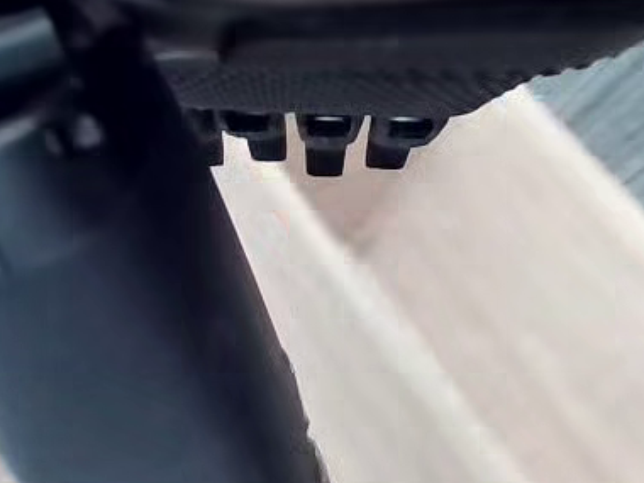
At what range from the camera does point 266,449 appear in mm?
66

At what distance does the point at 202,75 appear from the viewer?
0.063 metres

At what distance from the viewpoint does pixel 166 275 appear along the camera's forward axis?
0.168ft

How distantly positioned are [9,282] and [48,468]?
0.024 m

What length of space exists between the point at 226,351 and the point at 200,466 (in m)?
0.016

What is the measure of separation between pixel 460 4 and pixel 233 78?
2.9 cm

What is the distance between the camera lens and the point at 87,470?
0.188 ft

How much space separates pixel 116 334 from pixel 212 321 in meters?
0.010

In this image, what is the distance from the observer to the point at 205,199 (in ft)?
0.186

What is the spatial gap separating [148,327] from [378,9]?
1.56 inches

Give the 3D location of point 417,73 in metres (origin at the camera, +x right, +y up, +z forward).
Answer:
(0.012, 0.022, 0.067)

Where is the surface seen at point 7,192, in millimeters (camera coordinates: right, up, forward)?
(-27, 4, 42)

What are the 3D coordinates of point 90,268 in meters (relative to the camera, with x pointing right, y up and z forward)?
(-0.022, -0.002, 0.047)

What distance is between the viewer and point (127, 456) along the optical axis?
0.057 m

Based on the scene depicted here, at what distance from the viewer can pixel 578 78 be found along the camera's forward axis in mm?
666

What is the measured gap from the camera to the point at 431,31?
5.5 centimetres

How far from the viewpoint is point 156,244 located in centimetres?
5.0
